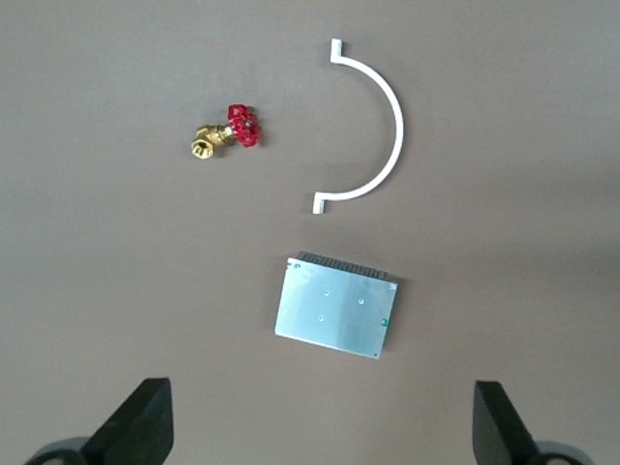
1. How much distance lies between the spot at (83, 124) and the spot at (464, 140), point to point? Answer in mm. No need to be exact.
approximately 462 millimeters
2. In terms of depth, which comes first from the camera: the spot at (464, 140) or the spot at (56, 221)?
the spot at (464, 140)
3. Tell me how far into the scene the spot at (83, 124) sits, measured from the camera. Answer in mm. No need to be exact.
approximately 650 millimeters
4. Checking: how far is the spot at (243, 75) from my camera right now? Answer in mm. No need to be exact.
approximately 603 millimeters
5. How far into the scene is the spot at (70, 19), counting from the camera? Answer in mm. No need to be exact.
approximately 624 millimeters
